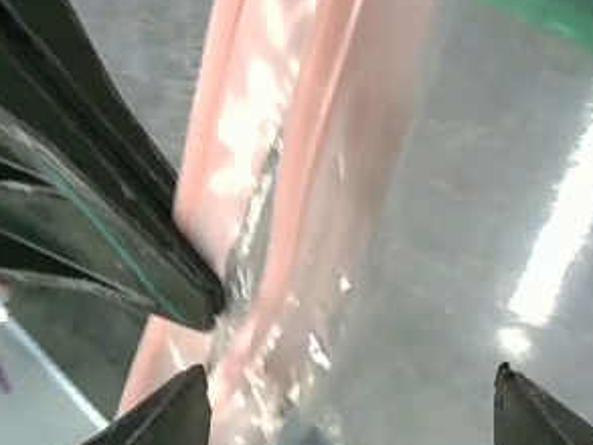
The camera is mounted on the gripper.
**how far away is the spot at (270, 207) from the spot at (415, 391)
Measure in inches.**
11.6 in

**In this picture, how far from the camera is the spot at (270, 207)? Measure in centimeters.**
12.6 cm

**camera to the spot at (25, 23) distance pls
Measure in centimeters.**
14.4 cm

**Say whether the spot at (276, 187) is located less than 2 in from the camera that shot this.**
no

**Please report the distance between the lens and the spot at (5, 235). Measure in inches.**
6.7 in

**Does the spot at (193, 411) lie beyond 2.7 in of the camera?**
yes

